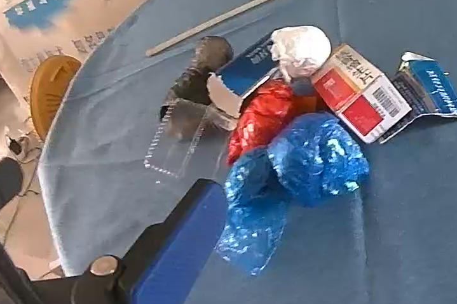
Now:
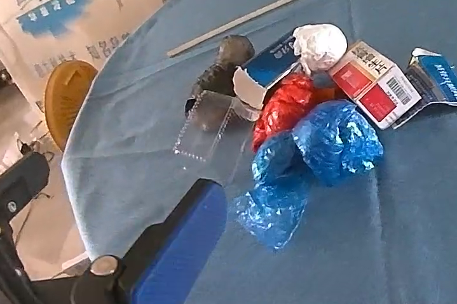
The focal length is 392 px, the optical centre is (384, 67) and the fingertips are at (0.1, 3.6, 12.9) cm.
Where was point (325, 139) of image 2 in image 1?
[303, 160]
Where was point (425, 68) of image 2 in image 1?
[416, 75]
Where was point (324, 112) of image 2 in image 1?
[302, 128]
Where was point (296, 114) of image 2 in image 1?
[273, 127]
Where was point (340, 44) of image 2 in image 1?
[322, 48]
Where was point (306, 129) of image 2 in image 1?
[282, 148]
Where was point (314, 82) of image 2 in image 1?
[295, 89]
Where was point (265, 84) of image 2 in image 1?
[241, 92]
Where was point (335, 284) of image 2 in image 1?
out of view
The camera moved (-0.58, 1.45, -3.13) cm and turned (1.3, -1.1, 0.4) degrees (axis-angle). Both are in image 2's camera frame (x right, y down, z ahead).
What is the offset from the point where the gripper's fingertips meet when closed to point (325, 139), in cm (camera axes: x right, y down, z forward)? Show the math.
Same point in image 1: (303, 160)
Lens distortion: small
With the camera's turn undone = (303, 160) rotated by (-1.3, 1.1, -0.4) degrees = (311, 170)
Parallax in y = 170 - 139 = 31 px
Pixels from centre = 170 - 67 = 103 px
Depth = (focal length * move down - pixels from centre * move ahead) / parallax = (392 * 1.45 - 103 * (-3.13)) / 31 = (568.4 - (-322.39)) / 31 = 890.79 / 31 = 28.7 cm
Right of the camera: about -4.4 cm
Down from the camera: about 5.4 cm
From the fingertips = (right, down, depth) - fingertips = (-4.4, 5.4, 28.7) - (0.1, 3.6, 12.9) = (-4.5, 1.8, 15.8) cm
Between the fingers? no
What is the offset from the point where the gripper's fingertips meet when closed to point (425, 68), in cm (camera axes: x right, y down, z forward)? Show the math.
Same point in image 1: (416, 75)
Lens distortion: small
With the camera's turn undone = (416, 75) rotated by (-1.3, 1.1, -0.4) degrees = (424, 84)
Parallax in y = 84 - 68 = 16 px
Pixels from centre = 84 - 67 = 17 px
Depth = (focal length * move down - pixels from centre * move ahead) / parallax = (392 * 1.45 - 17 * (-3.13)) / 16 = (568.4 - (-53.21)) / 16 = 621.61 / 16 = 38.9 cm
Right of the camera = (x - centre x) * depth / focal length = (425 - 384) * 38.9 / 392 = 4.1 cm
Down from the camera = (y - centre y) * depth / focal length = (68 - 67) * 38.9 / 392 = 0.1 cm
From the fingertips = (right, down, depth) - fingertips = (4.1, 0.1, 38.9) - (0.1, 3.6, 12.9) = (4.0, -3.5, 26.0) cm
Between the fingers? no
